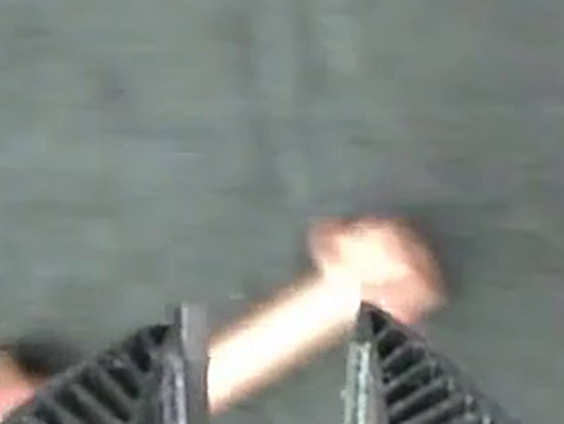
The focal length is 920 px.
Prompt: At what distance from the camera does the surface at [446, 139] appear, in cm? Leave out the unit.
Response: 14.2

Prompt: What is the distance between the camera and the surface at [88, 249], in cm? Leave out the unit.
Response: 15.7

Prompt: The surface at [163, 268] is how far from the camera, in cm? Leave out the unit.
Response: 15.7

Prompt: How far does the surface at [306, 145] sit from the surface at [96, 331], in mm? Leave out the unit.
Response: 51

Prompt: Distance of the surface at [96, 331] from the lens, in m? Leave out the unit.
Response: 0.163

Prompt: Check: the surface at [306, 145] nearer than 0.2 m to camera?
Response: Yes.

